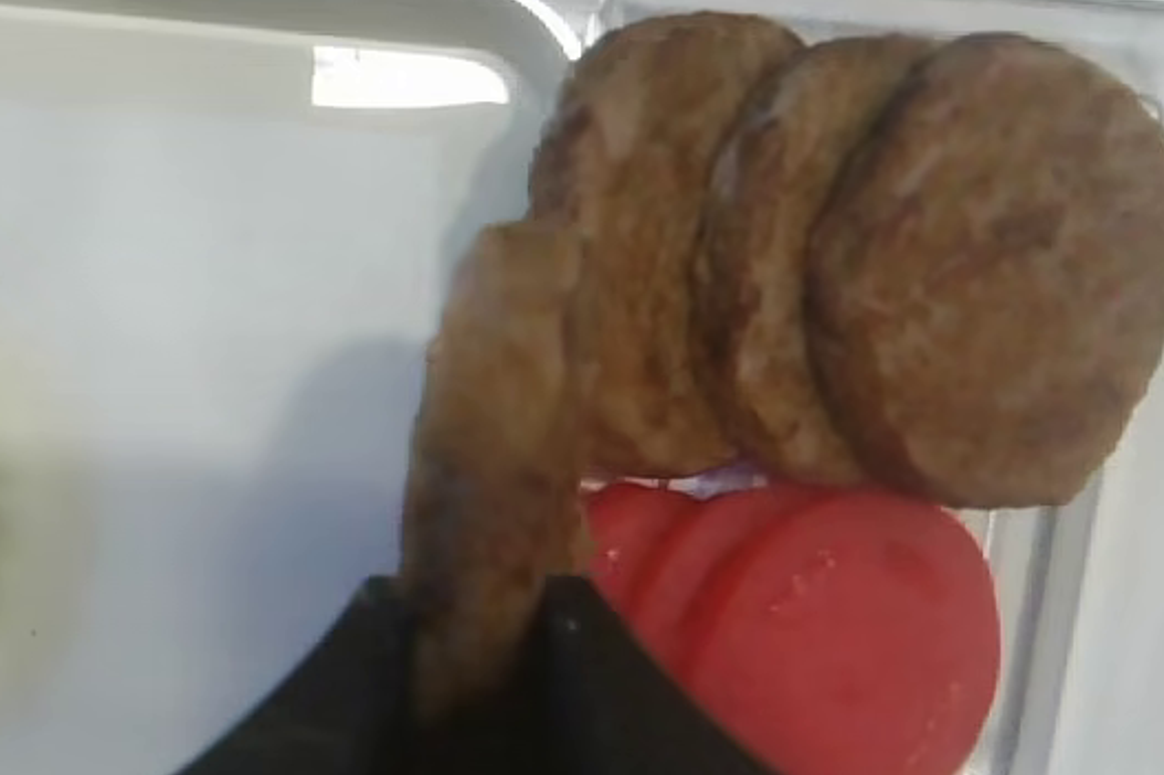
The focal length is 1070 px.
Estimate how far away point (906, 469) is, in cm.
20.9
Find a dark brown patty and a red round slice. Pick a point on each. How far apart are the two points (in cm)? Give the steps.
Dark brown patty: at (791, 140), depth ~ 19.5 cm
Red round slice: at (844, 637), depth ~ 23.1 cm
Offset across the image ~ 9.9 cm
Depth offset = 23.1 - 19.5 = 3.6 cm
Total distance = sqrt(offset across the image**2 + depth offset**2) = sqrt(9.9**2 + 3.6**2) = 10.5 cm
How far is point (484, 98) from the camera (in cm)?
25.0
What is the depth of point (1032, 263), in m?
0.208
